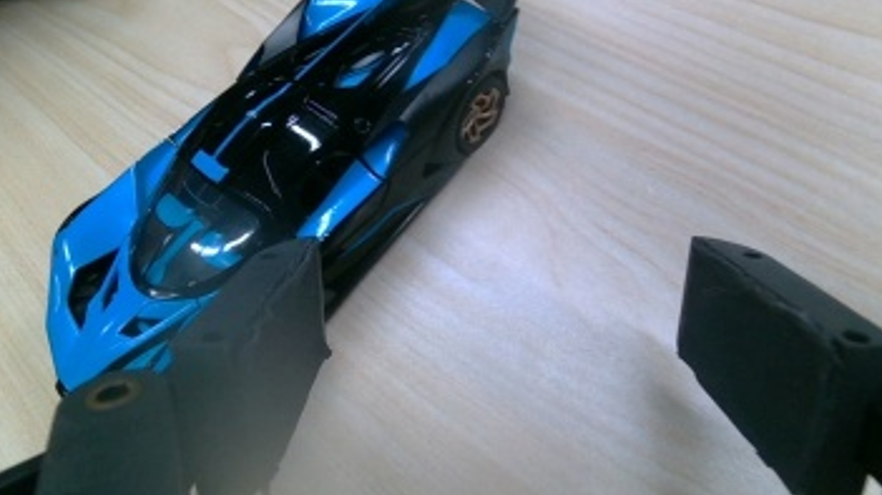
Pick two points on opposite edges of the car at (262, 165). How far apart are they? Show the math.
Physical size: about 5.8 cm
Opposite edges: (204, 110), (368, 265)
Size in the image = sqrt((368 - 204)^2 + (265 - 110)^2) = 226 px
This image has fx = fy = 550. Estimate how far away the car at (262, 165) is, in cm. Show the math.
Depth = focal length * physical size / size in the image = 550 * 5.8 / 226 = 14.1 cm
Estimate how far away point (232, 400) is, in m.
0.065
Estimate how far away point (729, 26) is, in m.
0.164
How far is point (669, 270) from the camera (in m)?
0.133
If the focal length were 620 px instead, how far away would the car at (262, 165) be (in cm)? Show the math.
Depth = focal length * physical size / size in the image = 620 * 5.8 / 226 = 15.9 cm
